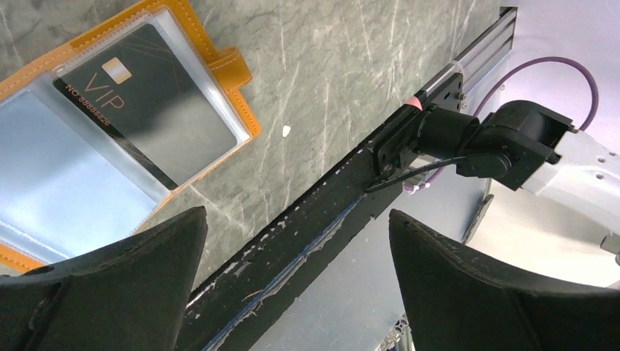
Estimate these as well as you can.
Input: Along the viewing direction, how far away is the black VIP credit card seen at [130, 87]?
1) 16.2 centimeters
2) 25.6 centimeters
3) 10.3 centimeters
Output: 1) 16.2 centimeters
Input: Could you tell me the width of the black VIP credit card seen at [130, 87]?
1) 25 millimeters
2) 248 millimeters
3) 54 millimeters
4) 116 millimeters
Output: 3) 54 millimeters
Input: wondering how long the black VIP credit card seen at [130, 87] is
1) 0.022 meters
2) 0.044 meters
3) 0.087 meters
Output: 3) 0.087 meters
